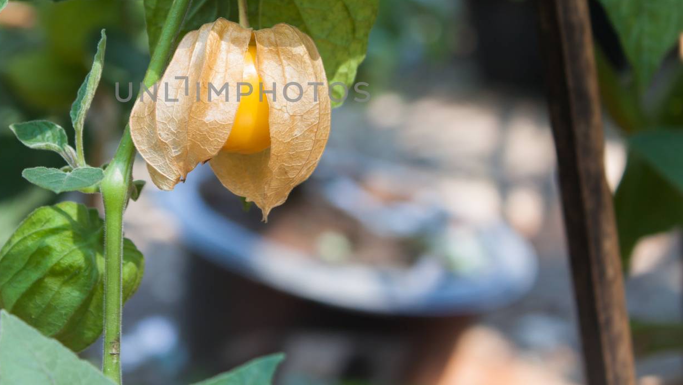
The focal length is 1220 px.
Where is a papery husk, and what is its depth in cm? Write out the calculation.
Pixel: (282, 121)
Edge pixels: (262, 216), (302, 32)
Size in pixels = √((302 - 262)² + (216 - 32)²) = 188 px
Physical size ≈ 3.9 cm
Depth = focal length · physical size / size in pixels = 1220 · 3.9 / 188 = 25.3 cm
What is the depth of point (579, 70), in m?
0.338
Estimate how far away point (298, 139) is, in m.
0.252
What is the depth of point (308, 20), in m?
0.279
